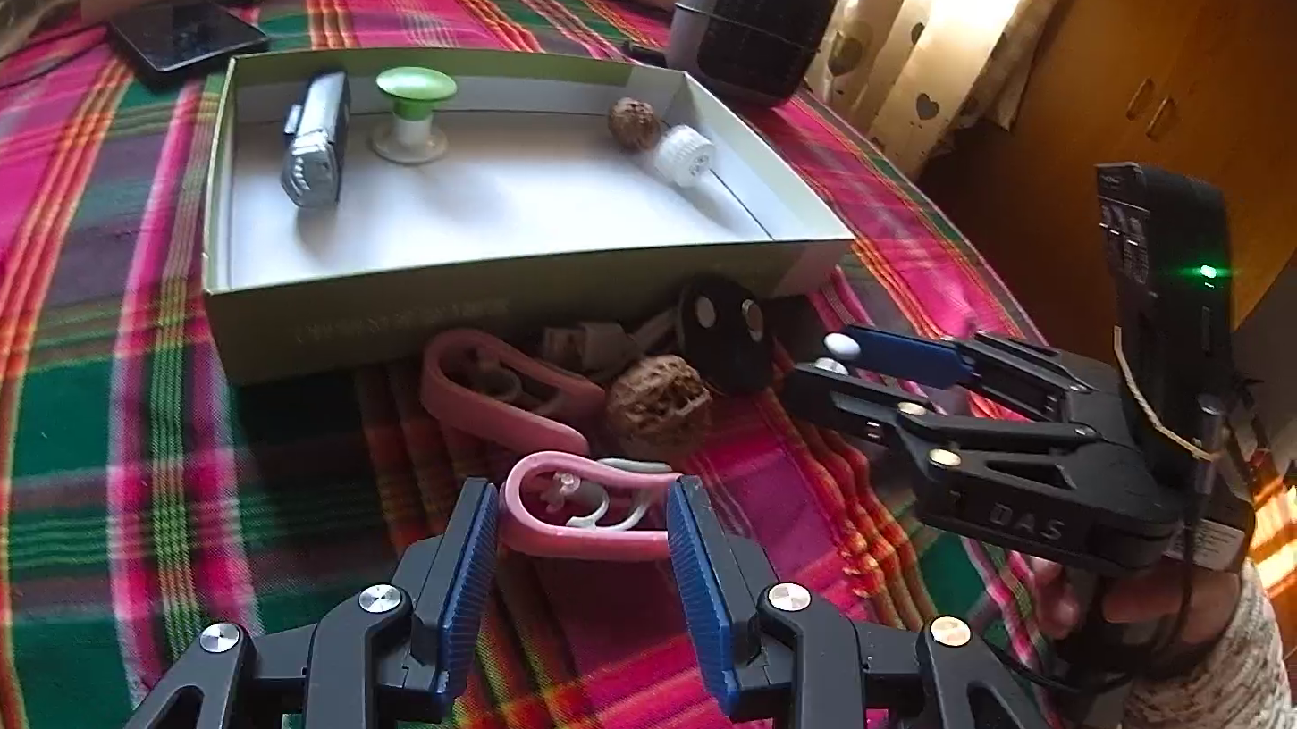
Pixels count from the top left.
The actual length of the pink clip located at (519, 429) is close to 4 cm.
The pink clip located at (519, 429) is at a depth of 13 cm.
